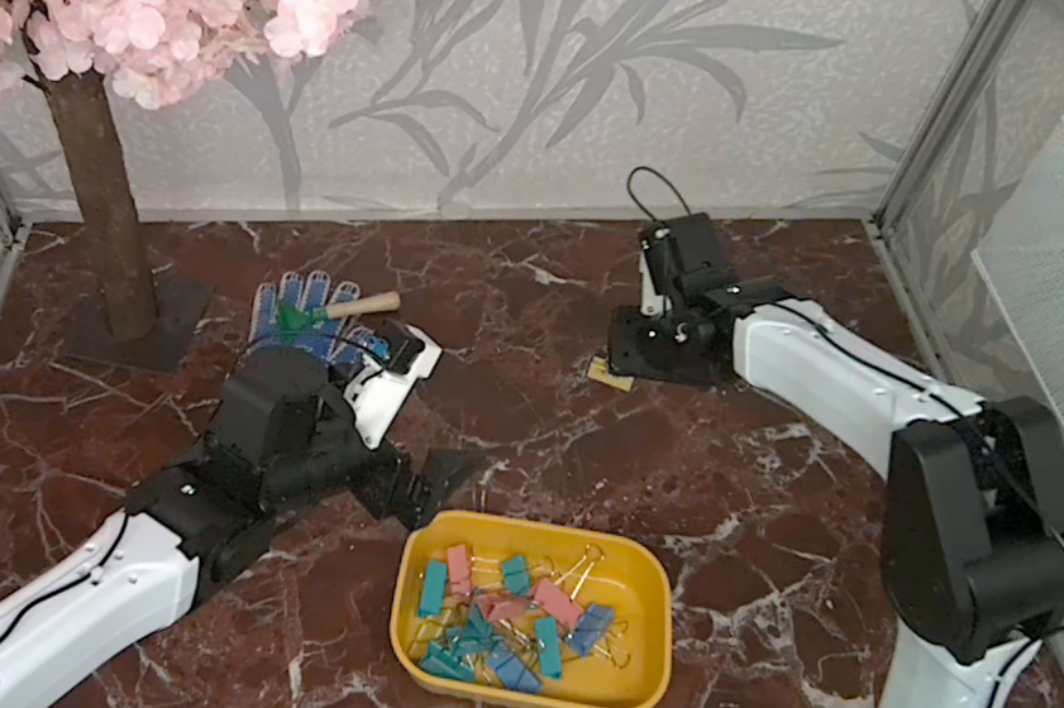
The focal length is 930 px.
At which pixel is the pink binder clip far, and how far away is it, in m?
(557, 602), 0.871 m
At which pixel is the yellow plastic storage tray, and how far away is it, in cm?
(630, 575), 90.2 cm
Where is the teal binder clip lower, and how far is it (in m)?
(434, 587), 0.889 m
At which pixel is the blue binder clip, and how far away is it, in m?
(597, 617), 0.878 m
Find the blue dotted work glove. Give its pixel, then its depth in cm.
(295, 307), 113.7 cm
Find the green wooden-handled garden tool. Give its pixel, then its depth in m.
(292, 323), 1.119 m
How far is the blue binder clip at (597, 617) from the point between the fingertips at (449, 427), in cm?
25.5
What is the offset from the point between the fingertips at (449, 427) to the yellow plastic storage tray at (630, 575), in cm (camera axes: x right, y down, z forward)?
18.0, 15.9, 11.4
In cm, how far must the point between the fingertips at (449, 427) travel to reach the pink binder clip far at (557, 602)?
22.0
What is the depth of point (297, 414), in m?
0.617
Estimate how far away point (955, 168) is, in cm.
114.8
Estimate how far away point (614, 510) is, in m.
0.970
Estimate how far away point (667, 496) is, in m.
0.980
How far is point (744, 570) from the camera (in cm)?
92.7
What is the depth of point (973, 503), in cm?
51.0
